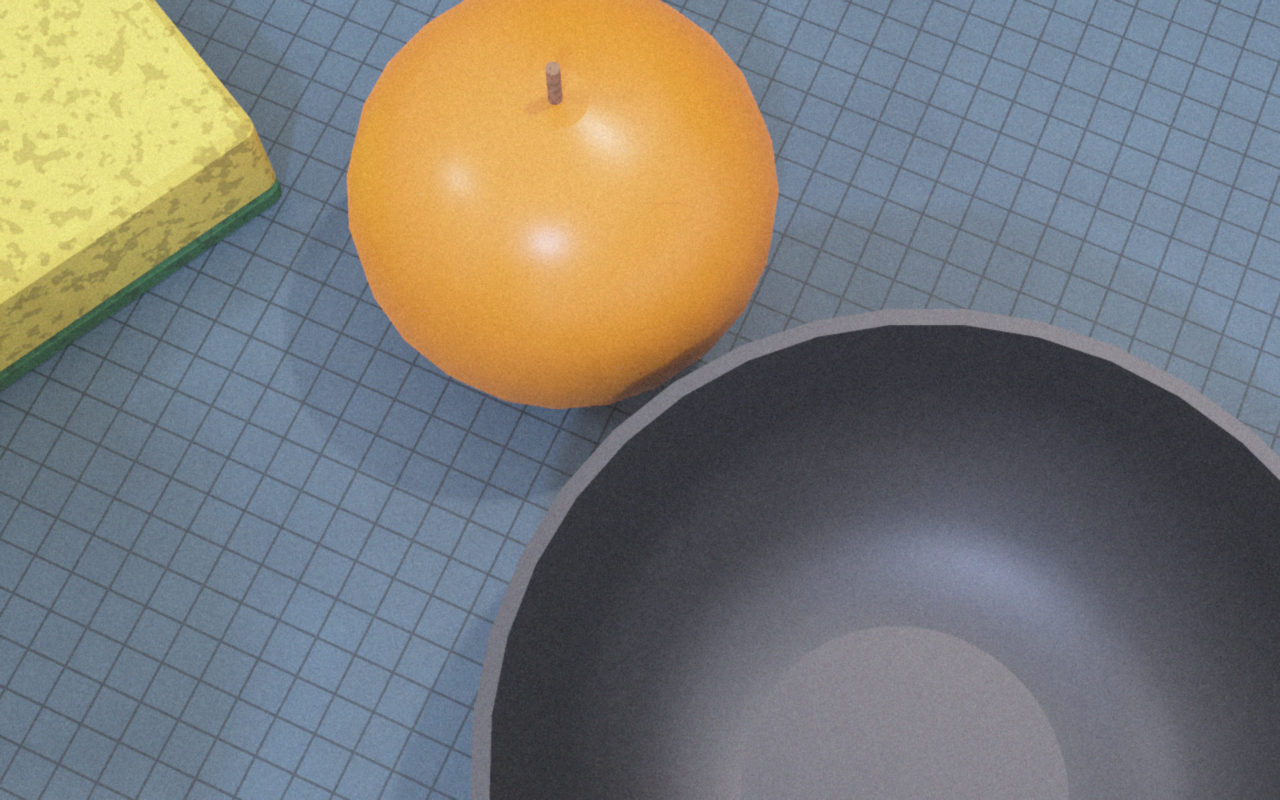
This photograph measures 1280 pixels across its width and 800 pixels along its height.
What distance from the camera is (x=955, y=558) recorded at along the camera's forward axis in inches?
12.95

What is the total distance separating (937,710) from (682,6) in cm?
16.5

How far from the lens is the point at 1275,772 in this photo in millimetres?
299

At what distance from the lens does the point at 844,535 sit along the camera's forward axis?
12.90 inches

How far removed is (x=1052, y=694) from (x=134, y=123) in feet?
0.694

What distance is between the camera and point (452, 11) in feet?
1.002

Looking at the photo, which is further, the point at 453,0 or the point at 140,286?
the point at 453,0

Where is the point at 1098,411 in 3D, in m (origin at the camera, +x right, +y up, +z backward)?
(0.083, -0.002, -0.304)

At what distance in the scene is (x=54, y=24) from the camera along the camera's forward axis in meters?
0.339

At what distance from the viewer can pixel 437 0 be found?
37.8cm

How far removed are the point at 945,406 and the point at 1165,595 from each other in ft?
0.179

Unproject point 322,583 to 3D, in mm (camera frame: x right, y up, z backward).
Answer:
(-63, -37, -335)

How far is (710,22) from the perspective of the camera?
377mm

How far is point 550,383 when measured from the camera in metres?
0.302

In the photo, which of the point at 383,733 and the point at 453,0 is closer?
the point at 383,733

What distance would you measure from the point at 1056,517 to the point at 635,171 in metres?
0.107

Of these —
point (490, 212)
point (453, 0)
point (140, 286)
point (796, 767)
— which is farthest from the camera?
point (453, 0)

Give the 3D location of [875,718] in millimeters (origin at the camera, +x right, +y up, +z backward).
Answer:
(45, -61, -323)

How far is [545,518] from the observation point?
0.283m

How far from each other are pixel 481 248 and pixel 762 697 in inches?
4.12

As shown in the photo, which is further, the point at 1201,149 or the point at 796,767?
the point at 1201,149

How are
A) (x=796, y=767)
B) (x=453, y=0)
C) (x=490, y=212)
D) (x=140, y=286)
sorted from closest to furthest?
(x=490, y=212) < (x=796, y=767) < (x=140, y=286) < (x=453, y=0)

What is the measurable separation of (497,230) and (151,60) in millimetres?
98
